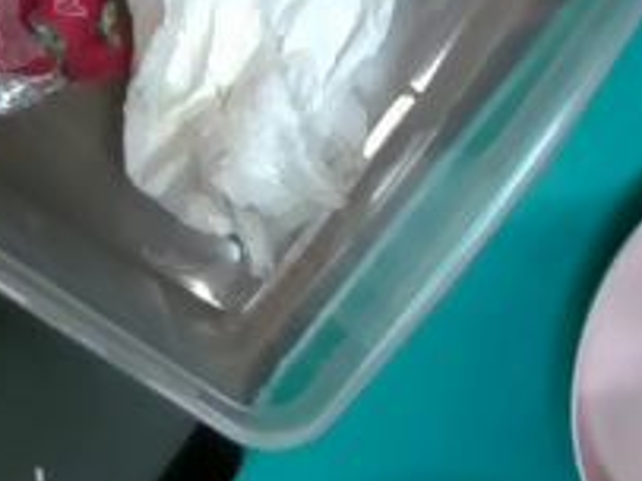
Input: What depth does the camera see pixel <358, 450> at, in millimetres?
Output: Roughly 378 millimetres
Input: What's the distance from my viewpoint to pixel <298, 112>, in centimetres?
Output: Roughly 32.3 centimetres
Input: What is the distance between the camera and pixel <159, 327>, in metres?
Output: Roughly 0.347 metres
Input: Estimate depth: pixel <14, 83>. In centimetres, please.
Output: Roughly 31.1 centimetres
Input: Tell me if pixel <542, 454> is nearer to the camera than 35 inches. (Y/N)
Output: Y
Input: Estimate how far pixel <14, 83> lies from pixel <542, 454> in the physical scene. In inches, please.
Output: Roughly 9.1 inches
